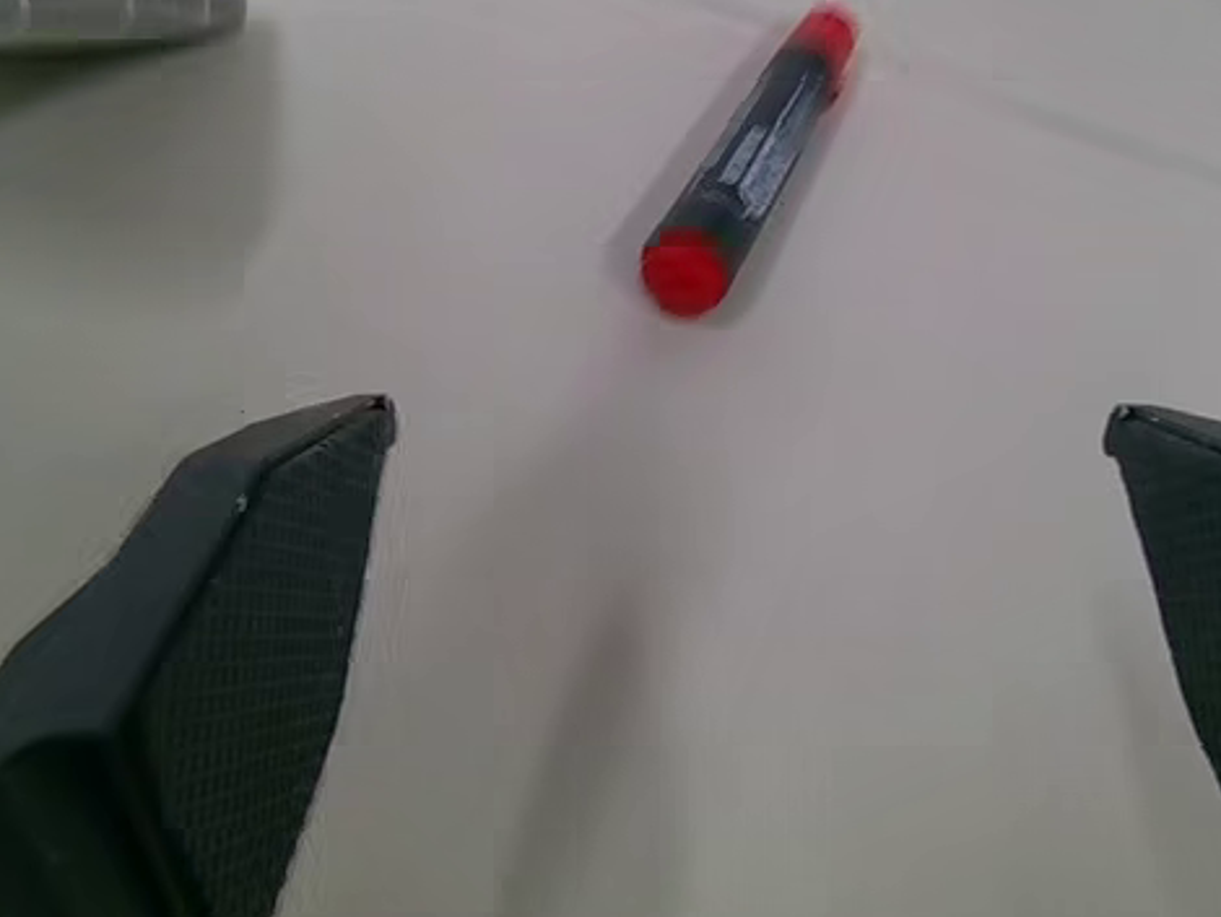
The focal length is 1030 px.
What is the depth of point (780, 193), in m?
0.227
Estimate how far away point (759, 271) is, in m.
0.217
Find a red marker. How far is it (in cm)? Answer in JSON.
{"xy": [707, 229], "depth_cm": 20.4}
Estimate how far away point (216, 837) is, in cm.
6.4
